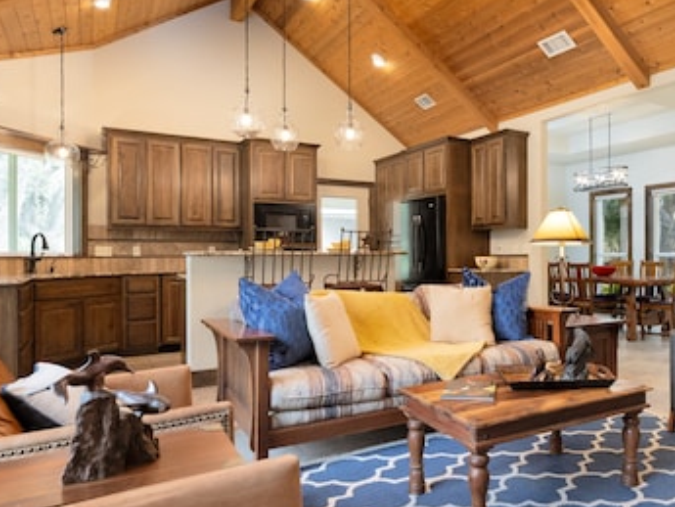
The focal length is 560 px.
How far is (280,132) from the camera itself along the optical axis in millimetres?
4988

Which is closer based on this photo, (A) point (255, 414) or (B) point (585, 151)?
(A) point (255, 414)

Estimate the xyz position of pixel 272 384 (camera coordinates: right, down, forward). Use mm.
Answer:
(-291, 643, 2843)

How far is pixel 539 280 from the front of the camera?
243 inches

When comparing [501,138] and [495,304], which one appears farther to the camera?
[501,138]

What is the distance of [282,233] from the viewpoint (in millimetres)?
7392

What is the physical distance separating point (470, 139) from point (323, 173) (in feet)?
7.17

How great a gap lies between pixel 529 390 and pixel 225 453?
139 centimetres

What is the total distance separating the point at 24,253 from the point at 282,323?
14.4ft

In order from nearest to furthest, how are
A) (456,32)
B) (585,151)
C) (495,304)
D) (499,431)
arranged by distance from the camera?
(499,431), (495,304), (456,32), (585,151)

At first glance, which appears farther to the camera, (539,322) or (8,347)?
(8,347)

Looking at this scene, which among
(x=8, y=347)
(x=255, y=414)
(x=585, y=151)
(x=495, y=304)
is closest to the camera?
(x=255, y=414)

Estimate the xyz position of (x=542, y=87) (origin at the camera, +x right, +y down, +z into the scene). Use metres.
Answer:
(2.24, -1.81, 5.78)

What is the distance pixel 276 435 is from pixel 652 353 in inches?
164

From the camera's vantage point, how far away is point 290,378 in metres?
2.89

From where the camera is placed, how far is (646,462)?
2.54 meters

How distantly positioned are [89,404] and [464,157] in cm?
604

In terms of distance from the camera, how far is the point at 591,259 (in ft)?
30.2

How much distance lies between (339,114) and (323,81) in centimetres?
50

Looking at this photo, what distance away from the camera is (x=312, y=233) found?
25.0 feet

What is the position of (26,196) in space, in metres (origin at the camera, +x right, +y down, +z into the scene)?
(-3.14, -0.59, 6.54)

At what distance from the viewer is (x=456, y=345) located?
11.1 feet

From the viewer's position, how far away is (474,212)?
691 cm
